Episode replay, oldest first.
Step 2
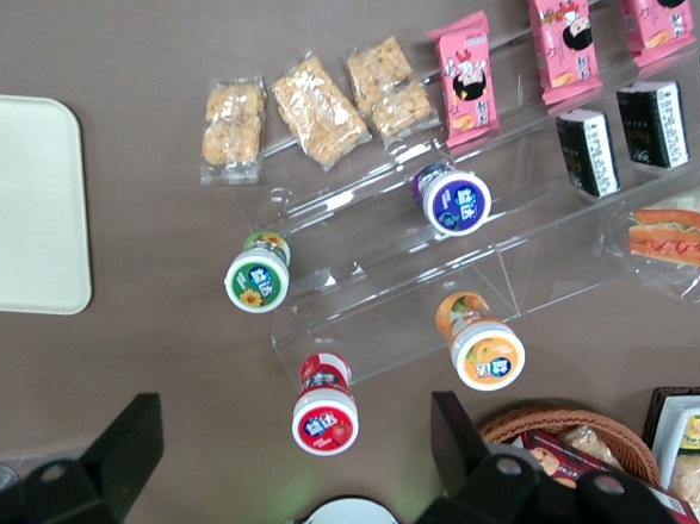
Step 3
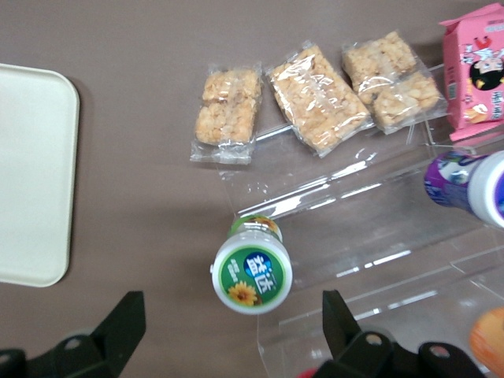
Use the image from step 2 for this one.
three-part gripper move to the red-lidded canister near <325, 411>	right by 0.005 m, down by 0.116 m and forward by 0.208 m
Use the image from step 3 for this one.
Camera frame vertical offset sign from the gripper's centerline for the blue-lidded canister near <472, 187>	up
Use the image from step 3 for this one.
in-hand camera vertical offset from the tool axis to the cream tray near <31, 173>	up by 0.044 m
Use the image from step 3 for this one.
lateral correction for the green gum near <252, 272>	right by 0.007 m
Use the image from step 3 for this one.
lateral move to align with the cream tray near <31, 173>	left by 0.270 m
